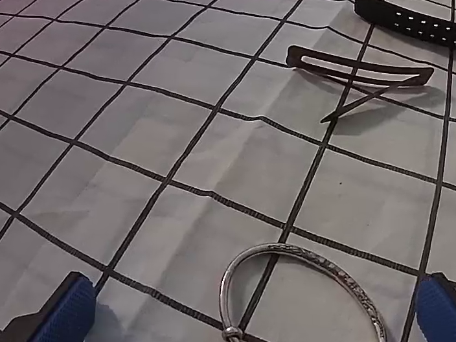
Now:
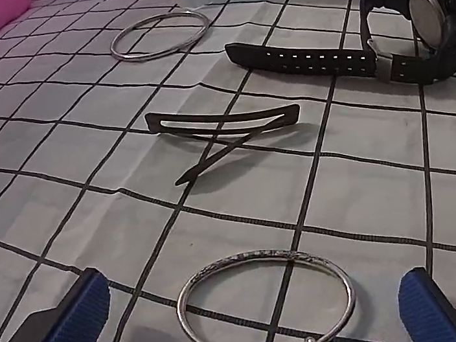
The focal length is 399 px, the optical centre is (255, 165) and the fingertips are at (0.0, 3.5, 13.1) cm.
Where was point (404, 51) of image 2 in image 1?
out of view
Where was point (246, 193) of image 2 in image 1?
[386, 143]
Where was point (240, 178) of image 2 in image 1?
[378, 127]
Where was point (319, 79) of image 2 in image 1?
[438, 48]
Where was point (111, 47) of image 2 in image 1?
out of view
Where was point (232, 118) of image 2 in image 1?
[367, 67]
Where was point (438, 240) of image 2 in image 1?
out of view
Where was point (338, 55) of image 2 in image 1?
out of view
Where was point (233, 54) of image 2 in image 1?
[360, 6]
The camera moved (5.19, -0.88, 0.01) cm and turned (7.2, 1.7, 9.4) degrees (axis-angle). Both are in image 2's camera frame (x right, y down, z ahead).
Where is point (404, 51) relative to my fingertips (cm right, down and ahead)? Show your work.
Match in image 1: out of view, so can't triangulate
Estimated depth ≈ 22.4 cm
Right of the camera ≈ 9.1 cm
Down from the camera ≈ -6.9 cm
From the fingertips = (right, down, depth) - fingertips = (9.1, -6.9, 22.4) - (0.0, 3.5, 13.1) = (9.1, -10.4, 9.3) cm
Between the fingers? no
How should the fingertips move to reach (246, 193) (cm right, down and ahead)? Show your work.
Match in image 1: (386, 143)
Lens distortion: small
Without the rotation = (386, 143) rotated by (-7.2, -1.7, -9.4) degrees = (372, 173)
Parallax in x = 372 - 246 = 126 px
Pixels from centre = 372 - 255 = 117 px
Depth = (focal length · move right - pixels from centre · move ahead) / parallax = (399 · 5.19 - 117 · 0.01) / 126 = (2070.81 - 1.17) / 126 = 2069.64 / 126 = 16.4 cm
Right of the camera = (x - centre x) · depth / focal length = (246 - 255) · 16.4 / 399 = -0.4 cm
Down from the camera = (y - centre y) · depth / focal length = (193 - 165) · 16.4 / 399 = 1.2 cm
From the fingertips = (right, down, depth) - fingertips = (-0.4, 1.2, 16.4) - (0.0, 3.5, 13.1) = (-0.4, -2.3, 3.3) cm
Between the fingers? no
